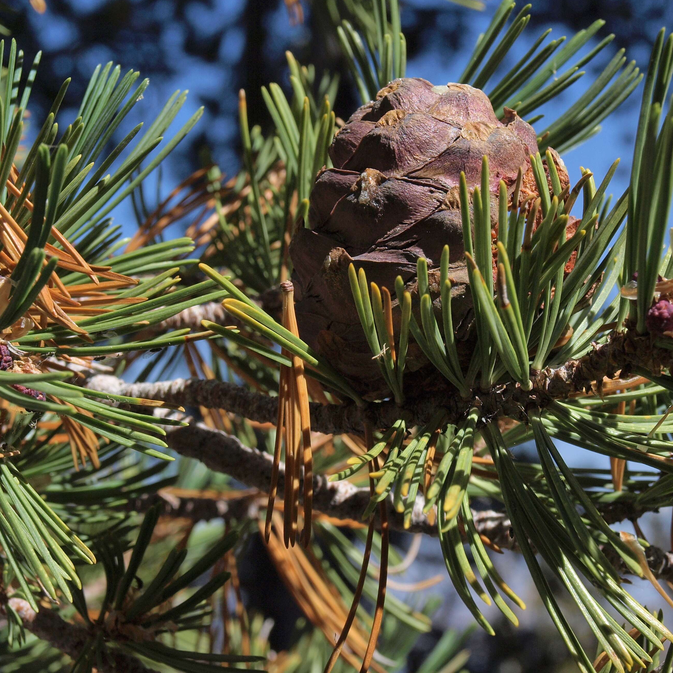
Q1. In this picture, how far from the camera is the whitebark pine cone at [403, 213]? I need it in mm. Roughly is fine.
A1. 198 mm from the camera.

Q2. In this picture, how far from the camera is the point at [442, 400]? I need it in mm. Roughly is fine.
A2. 206 mm from the camera.

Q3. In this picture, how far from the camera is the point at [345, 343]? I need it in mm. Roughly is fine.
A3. 209 mm from the camera.

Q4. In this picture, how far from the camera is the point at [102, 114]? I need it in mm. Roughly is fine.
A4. 206 mm from the camera.

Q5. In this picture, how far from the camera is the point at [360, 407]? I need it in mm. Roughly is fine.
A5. 211 mm from the camera.

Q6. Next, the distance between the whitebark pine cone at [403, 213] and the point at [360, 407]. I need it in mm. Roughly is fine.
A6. About 41 mm, straight-line.

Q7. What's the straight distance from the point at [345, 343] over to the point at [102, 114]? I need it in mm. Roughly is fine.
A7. roughly 67 mm

